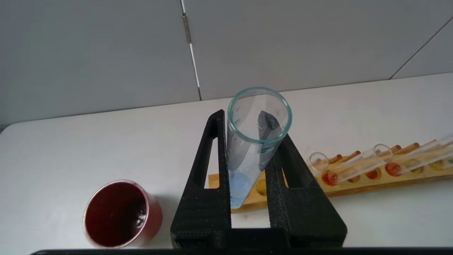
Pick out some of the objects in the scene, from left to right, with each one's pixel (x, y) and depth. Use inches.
1. red metal cup: [121, 214], 14.0 in
2. wooden test tube rack: [377, 179], 12.0 in

